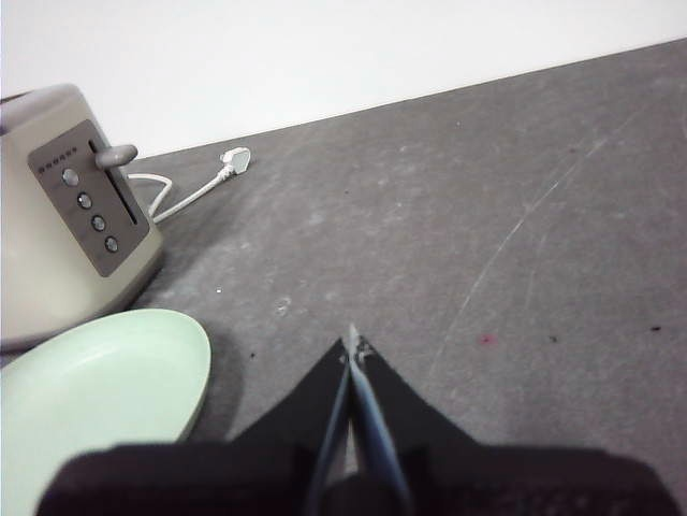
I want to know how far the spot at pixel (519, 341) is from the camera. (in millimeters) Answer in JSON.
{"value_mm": 282}
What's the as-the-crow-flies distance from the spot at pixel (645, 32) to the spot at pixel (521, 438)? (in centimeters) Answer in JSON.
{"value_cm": 61.9}
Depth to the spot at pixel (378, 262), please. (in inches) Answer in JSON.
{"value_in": 15.3}
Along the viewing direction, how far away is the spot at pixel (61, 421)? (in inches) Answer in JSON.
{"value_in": 12.9}
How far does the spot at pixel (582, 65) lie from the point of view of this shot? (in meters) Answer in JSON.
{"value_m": 0.639}
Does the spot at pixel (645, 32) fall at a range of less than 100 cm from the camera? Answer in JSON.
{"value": true}
